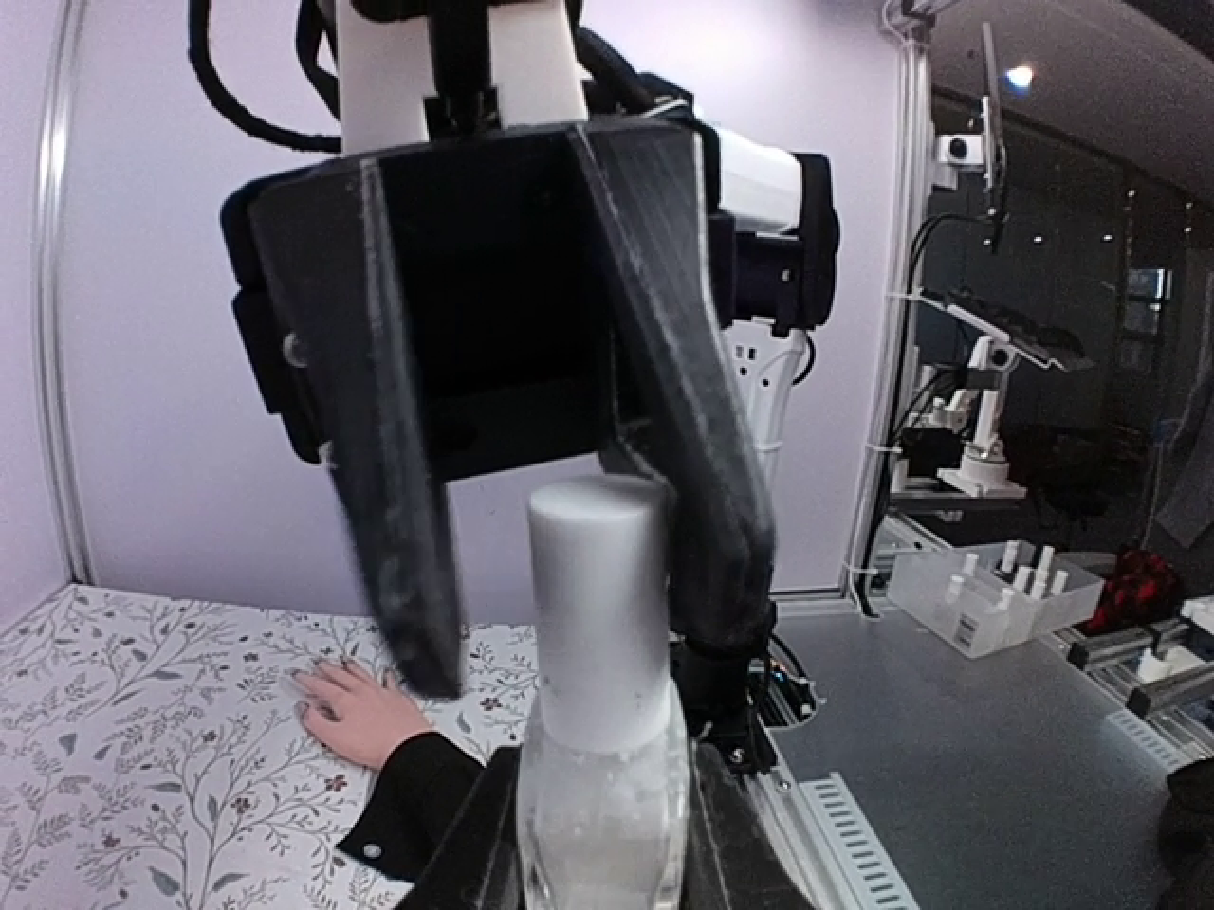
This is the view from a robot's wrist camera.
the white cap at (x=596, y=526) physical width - 0.6 inches.
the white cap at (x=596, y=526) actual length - 1.3 inches.
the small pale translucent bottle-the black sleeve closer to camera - The small pale translucent bottle.
